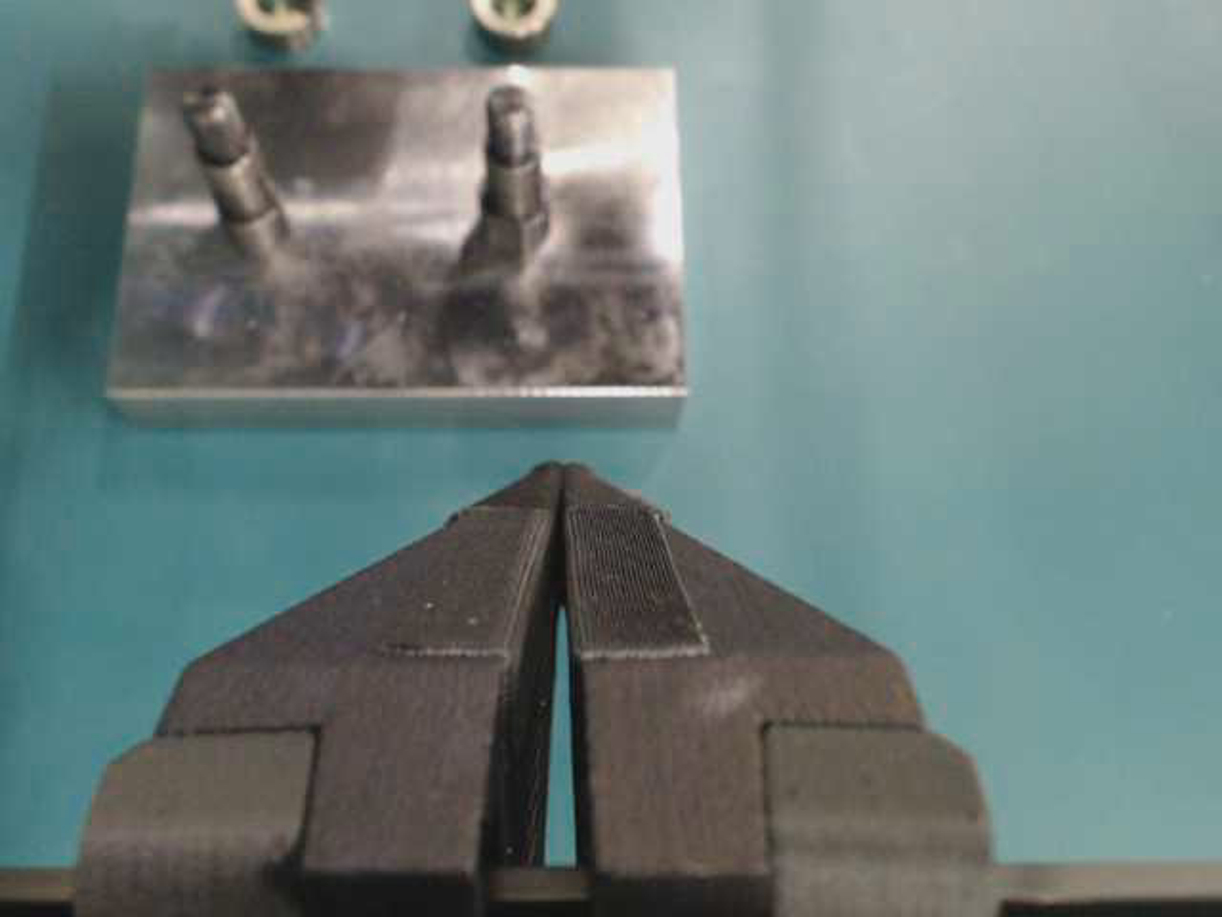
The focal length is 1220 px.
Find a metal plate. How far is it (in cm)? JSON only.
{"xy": [367, 323], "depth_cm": 31.1}
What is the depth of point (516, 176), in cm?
28.9
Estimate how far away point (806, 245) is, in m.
0.344
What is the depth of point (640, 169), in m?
0.327
